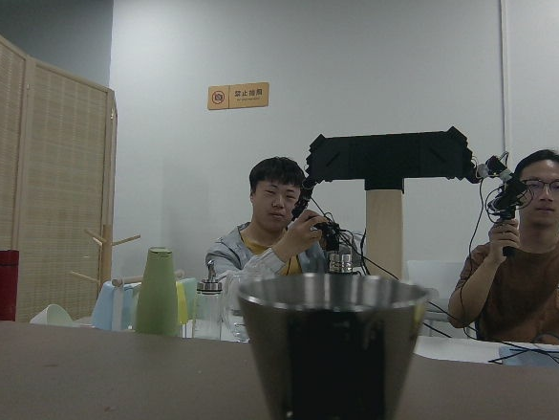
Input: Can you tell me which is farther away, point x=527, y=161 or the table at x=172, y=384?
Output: point x=527, y=161
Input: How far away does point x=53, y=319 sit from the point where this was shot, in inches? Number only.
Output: 34.3
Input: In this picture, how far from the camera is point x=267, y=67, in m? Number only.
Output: 2.747
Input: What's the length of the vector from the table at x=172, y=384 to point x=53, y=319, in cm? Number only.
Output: 53.3
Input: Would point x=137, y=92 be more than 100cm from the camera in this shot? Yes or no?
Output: Yes.
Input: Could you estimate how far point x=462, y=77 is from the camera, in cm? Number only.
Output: 243.0
